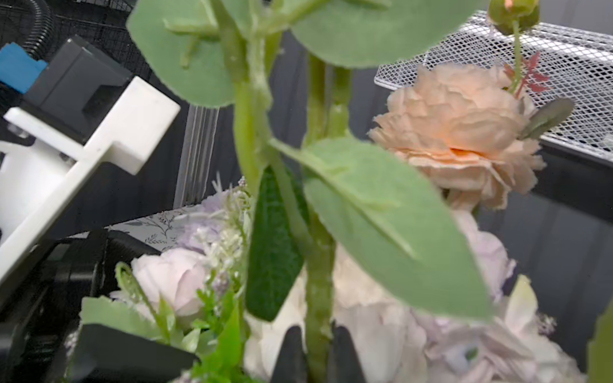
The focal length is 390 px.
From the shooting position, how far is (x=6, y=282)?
138 millimetres

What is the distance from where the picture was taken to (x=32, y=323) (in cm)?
13.8

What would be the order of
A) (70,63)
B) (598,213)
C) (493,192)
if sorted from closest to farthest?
1. (70,63)
2. (493,192)
3. (598,213)

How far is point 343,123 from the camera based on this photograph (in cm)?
7.9

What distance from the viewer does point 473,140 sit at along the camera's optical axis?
0.156m

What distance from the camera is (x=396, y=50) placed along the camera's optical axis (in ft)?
0.215

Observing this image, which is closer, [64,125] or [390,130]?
[64,125]

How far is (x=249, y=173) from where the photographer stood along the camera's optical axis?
8.5 centimetres

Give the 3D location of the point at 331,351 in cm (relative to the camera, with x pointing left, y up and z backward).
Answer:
(-0.6, -3.1, -8.8)

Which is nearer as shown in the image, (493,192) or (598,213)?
(493,192)

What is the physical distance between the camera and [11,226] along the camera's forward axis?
144mm

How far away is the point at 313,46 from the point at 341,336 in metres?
0.060

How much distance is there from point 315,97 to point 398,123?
10.2 cm

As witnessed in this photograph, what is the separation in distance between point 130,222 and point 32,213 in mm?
655

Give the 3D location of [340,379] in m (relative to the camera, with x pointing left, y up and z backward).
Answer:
(-0.007, -0.033, -0.080)

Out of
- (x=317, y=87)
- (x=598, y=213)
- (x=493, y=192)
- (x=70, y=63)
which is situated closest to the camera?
(x=317, y=87)

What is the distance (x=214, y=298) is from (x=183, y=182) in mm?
761

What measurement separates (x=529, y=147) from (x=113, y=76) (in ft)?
0.557

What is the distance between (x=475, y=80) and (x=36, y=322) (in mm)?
191

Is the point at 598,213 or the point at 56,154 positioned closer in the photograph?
the point at 56,154

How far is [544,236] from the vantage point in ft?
1.690

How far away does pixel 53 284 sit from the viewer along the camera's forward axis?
6.24 inches

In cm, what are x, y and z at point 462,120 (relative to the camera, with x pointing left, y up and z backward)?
(-6.5, 2.8, -15.6)
